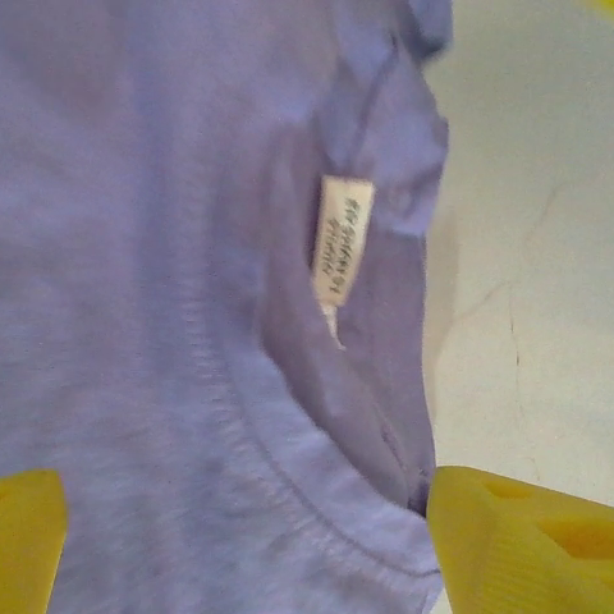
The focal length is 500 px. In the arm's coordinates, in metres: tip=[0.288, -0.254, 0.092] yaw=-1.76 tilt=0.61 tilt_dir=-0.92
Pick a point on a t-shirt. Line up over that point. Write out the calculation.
T-shirt: pixel (74, 184)
Going straight down, the gripper lands at: (160, 423)
Gap right in the picture: about -0.025 m
Gap up in the picture: about 0.065 m
Picture right, in the arm's axes = (cos(yaw), sin(yaw)) = (cos(-1.76), sin(-1.76)) = (-0.188, -0.982)
Picture up, in the arm's axes = (-sin(yaw), cos(yaw)) = (0.982, -0.188)
Move = gap right * picture right + gap up * picture up = -0.025 * (-0.188, -0.982) + 0.065 * (0.982, -0.188) = (0.069, 0.012) m
Target = tip + move = (0.288, -0.254) + (0.069, 0.012) = (0.357, -0.242) m
Length of the move = sqrt(0.069^2 + 0.012^2) = 0.070 m
Lined up before moving (within 0.02 m)? 0.070 >= 0.02, so no
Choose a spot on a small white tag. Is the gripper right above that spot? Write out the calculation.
Small white tag: pixel (347, 198)
Going straight down, the gripper lands at: (160, 423)
Gap right in the picture: about 0.053 m
Gap up in the picture: about 0.066 m
Picture right, in the arm's axes = (cos(yaw), sin(yaw)) = (cos(-1.76), sin(-1.76)) = (-0.188, -0.982)
Picture up, in the arm's axes = (-sin(yaw), cos(yaw)) = (0.982, -0.188)
Move = gap right * picture right + gap up * picture up = 0.053 * (-0.188, -0.982) + 0.066 * (0.982, -0.188) = (0.055, -0.064) m
Target = tip + move = (0.288, -0.254) + (0.055, -0.064) = (0.343, -0.318) m
Length of the move = sqrt(0.055^2 + (-0.064)^2) = 0.084 m
Lined up (within 0.02 m)? 0.084 >= 0.02, so no
